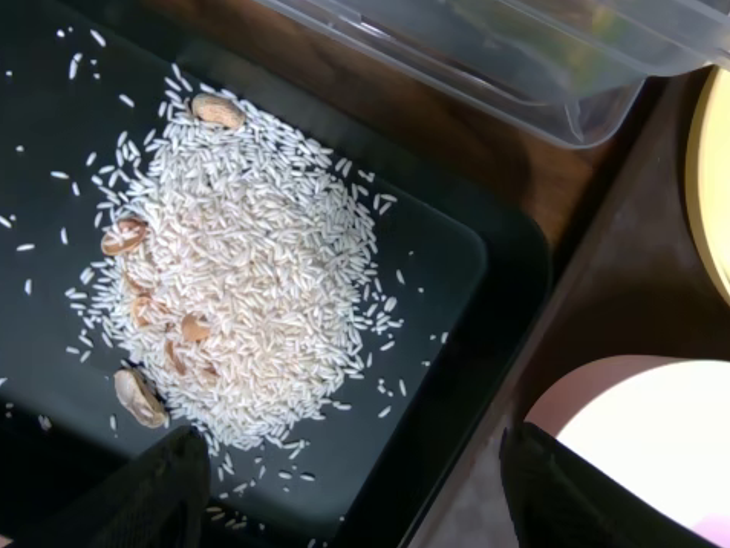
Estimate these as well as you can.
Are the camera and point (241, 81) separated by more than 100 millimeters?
yes

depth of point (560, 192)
The depth is 212 millimeters.

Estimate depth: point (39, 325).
200 millimeters or so.

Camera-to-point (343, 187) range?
Around 203 millimeters.

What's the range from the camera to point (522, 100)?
Somewhere near 197 millimeters.

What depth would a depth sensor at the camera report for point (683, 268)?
About 218 millimeters from the camera.

